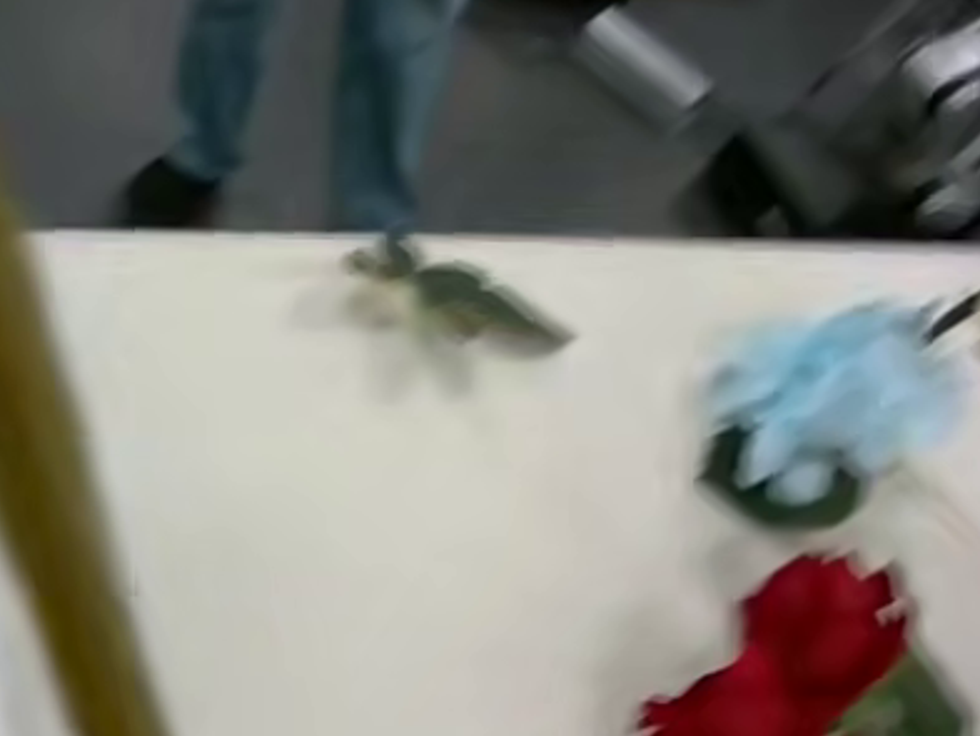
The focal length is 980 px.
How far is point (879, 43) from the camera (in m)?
3.773
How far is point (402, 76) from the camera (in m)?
1.391
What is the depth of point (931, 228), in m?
2.390
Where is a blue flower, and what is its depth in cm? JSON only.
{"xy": [869, 390], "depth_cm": 53.3}
